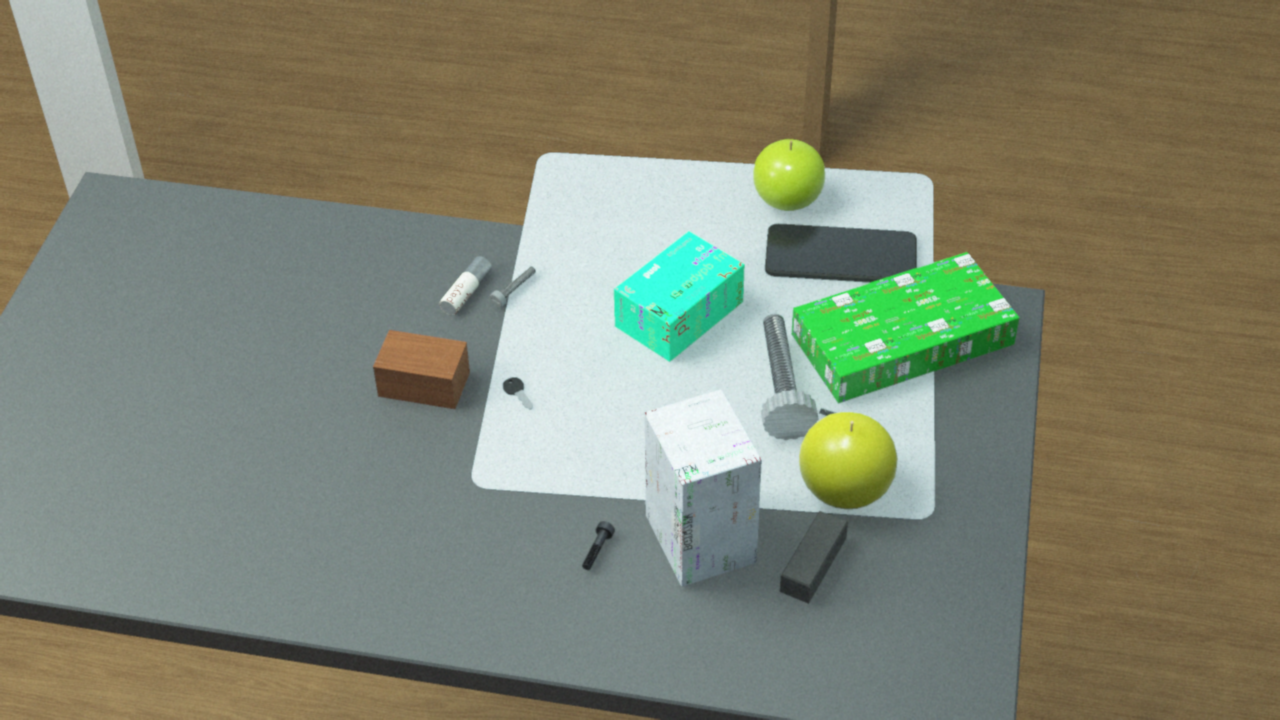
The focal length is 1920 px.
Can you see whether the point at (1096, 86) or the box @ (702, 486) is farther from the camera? The more distant is the point at (1096, 86).
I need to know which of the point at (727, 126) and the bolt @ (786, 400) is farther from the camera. The point at (727, 126) is more distant.
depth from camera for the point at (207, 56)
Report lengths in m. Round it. The camera is 3.6 m from the point at (207, 56).
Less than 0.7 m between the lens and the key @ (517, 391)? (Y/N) N
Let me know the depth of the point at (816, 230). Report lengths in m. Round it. 1.8 m or so.
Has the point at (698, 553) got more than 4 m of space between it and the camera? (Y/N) N
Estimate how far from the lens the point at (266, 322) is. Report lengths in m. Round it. It's 1.8 m away.
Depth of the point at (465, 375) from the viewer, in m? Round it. 1.7 m from the camera.
